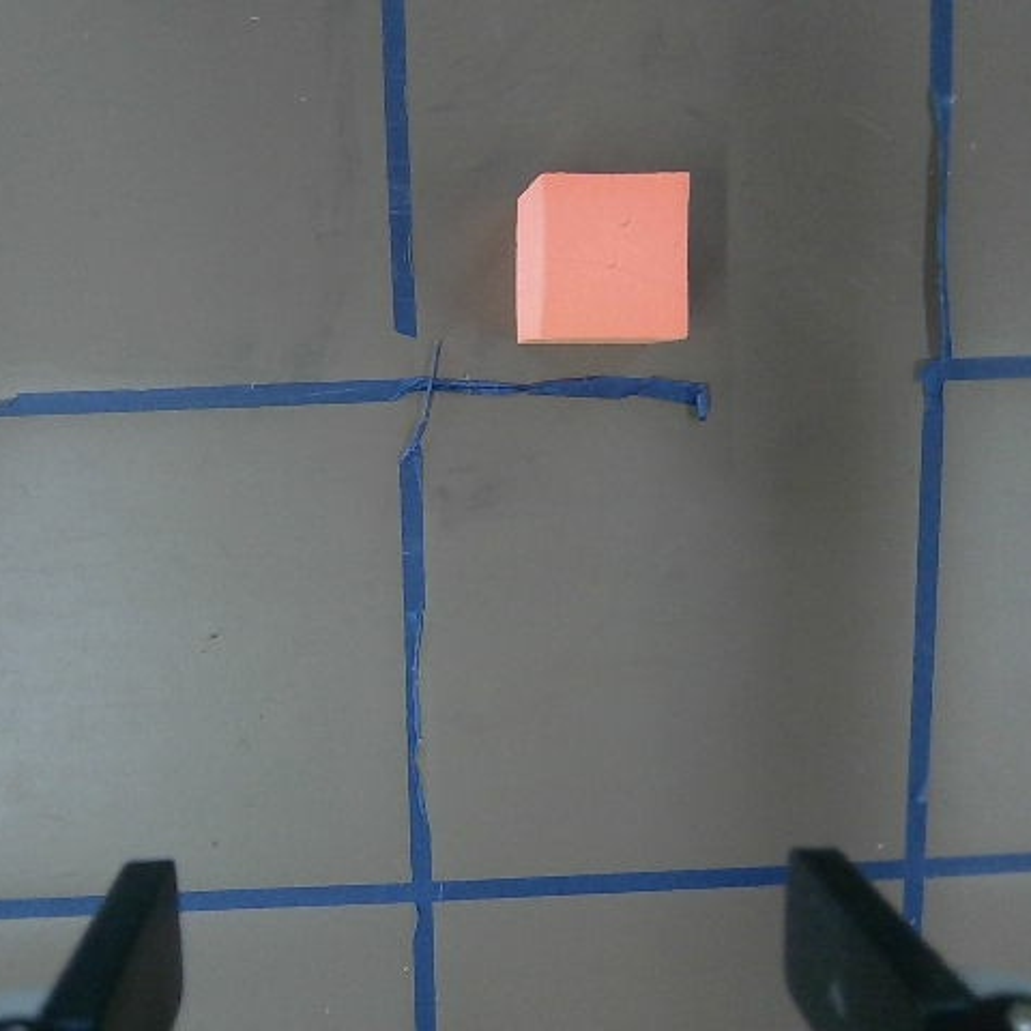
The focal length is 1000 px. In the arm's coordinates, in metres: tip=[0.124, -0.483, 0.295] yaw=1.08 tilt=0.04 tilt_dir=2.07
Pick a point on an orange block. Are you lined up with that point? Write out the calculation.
Orange block: at (600, 237)
Spot straight below the gripper: (417, 600)
Gap right in the image ≈ 0.070 m
Gap up in the image ≈ 0.150 m
Image right, in the arm's axes = (cos(yaw), sin(yaw)) = (cos(1.08), sin(1.08)) = (0.471, 0.882)
Image up, in the arm's axes = (-sin(yaw), cos(yaw)) = (-0.882, 0.471)
Move = gap right * image right + gap up * image up = 0.070 * (0.471, 0.882) + 0.150 * (-0.882, 0.471) = (-0.099, 0.132) m
New position = tip + move = (0.124, -0.483) + (-0.099, 0.132) = (0.025, -0.351) m
Length of the move = sqrt((-0.099)^2 + 0.132^2) = 0.165 m
Lined up (within 0.02 m)? 0.165 >= 0.02, so no
